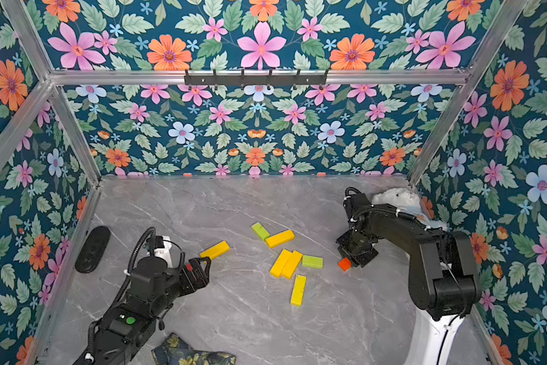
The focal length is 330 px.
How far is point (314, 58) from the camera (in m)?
0.92
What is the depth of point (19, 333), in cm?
85.8
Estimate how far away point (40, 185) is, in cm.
95.8
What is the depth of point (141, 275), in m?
0.60
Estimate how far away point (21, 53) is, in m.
0.86
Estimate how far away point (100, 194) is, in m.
1.19
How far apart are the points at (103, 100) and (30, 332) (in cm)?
69.2
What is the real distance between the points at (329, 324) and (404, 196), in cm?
47.0
